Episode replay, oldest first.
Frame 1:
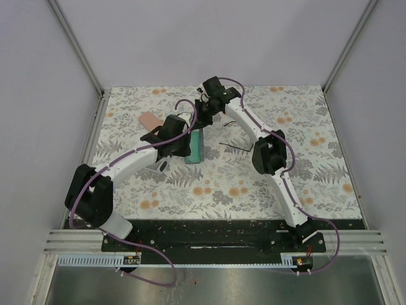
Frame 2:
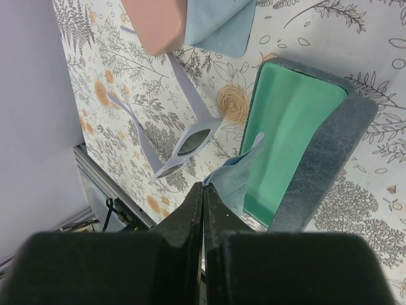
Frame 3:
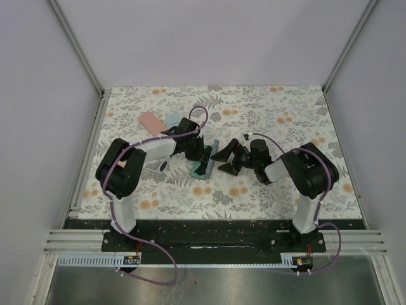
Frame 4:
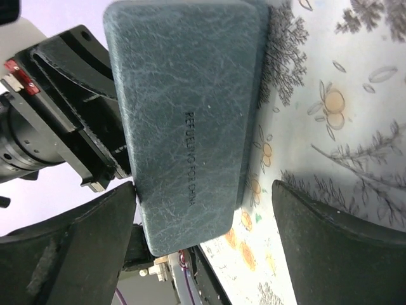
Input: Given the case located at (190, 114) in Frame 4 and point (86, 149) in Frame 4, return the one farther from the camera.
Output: point (86, 149) in Frame 4
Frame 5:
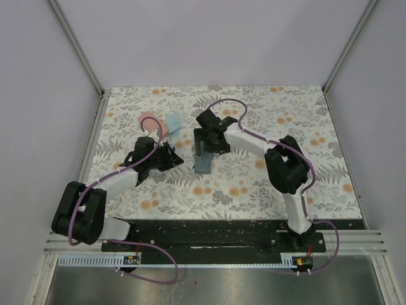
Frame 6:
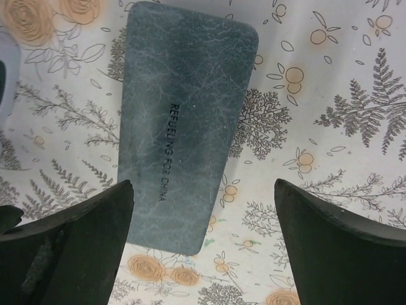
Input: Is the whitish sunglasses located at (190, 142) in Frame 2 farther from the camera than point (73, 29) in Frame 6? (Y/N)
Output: Y
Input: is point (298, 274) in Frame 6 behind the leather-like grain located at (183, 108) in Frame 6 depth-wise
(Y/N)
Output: N
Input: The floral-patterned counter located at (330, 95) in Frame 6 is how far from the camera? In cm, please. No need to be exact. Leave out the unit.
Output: 16
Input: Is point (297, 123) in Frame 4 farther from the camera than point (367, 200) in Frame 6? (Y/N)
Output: N
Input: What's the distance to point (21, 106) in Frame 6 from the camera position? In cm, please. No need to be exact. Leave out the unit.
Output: 19
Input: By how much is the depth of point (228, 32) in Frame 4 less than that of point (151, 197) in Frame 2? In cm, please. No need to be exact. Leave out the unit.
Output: 37
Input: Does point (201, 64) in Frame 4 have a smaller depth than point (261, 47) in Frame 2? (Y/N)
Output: Y
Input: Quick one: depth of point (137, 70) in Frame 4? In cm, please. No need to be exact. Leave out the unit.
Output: 10
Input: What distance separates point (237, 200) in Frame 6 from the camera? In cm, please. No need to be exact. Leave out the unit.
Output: 20
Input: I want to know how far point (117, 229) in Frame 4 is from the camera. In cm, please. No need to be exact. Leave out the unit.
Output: 12
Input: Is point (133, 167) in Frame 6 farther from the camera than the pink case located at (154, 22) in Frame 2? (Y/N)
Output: N
